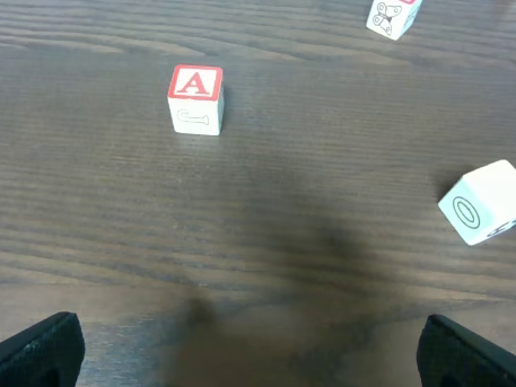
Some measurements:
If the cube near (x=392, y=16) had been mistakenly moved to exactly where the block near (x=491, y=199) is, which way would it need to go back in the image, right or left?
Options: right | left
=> left
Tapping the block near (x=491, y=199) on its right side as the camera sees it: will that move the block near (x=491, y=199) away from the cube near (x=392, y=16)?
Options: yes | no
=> no
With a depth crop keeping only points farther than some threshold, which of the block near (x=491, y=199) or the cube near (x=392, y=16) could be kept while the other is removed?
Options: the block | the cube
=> the cube
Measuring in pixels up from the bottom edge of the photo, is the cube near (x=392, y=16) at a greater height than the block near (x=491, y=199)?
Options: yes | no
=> yes
